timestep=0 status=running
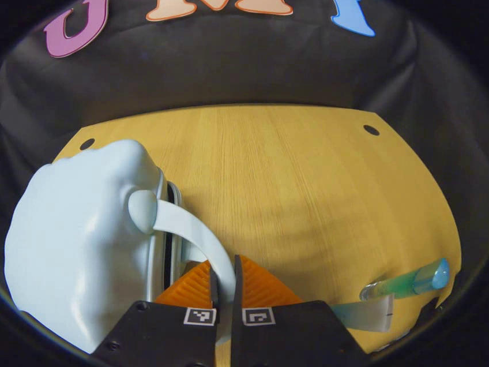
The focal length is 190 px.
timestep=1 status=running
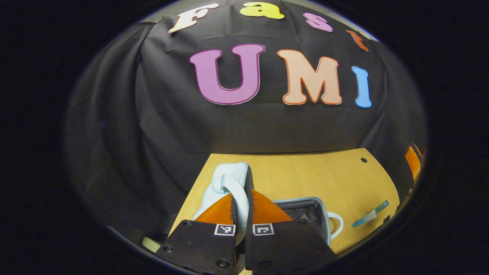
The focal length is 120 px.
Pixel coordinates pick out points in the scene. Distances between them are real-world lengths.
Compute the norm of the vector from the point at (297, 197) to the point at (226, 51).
724 mm
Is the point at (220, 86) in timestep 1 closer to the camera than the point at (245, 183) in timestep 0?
No
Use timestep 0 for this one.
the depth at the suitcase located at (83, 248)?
81 mm
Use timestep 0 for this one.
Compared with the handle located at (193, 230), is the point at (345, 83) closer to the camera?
No
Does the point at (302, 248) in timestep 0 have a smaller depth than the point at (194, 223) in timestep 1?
No
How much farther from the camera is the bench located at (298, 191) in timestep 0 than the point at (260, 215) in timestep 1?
206 mm
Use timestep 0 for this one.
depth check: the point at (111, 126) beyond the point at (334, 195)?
Yes
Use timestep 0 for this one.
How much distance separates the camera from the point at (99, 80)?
318 mm
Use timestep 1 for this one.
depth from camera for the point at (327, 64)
351 mm
